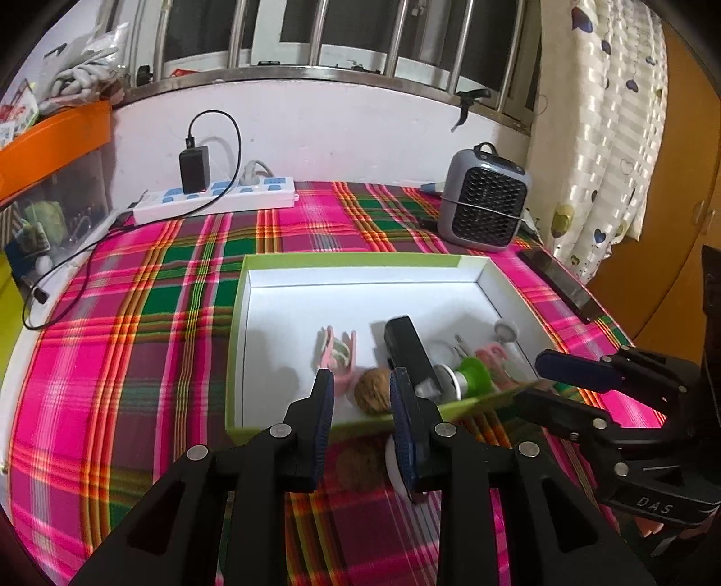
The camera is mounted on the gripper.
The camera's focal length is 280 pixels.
The grey mini heater @ (485, 198) lies at a distance from the walnut @ (373, 390) of about 0.282 meters.
In camera coordinates, the dark phone @ (559, 281) has a depth of 0.332 meters.
The depth at the walnut @ (373, 390) is 0.153 meters.
In this image, the grey mini heater @ (485, 198) is behind the green-rimmed white box @ (356, 263) by roughly 0.063 meters.
Of the white power strip @ (259, 198) and the pink clip @ (339, 356), the lower depth value goes to the pink clip.
Taking depth into account, the pink clip @ (339, 356) and the green-rimmed white box @ (356, 263) are 0.093 meters apart.
